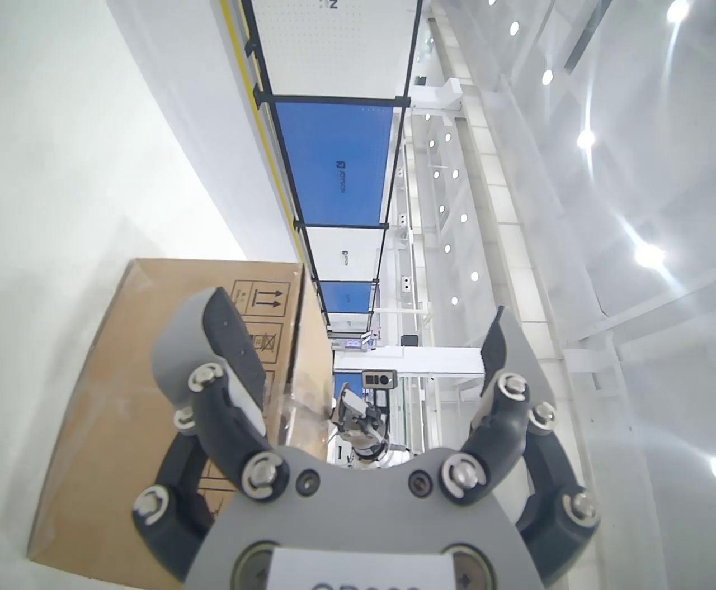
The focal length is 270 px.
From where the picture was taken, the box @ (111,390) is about 177 millimetres away.
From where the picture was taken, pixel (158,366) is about 79 millimetres away.
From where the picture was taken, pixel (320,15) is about 1554 millimetres away.
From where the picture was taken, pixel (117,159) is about 219 millimetres away.
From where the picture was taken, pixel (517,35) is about 5030 millimetres away.
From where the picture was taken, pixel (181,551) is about 55 millimetres away.
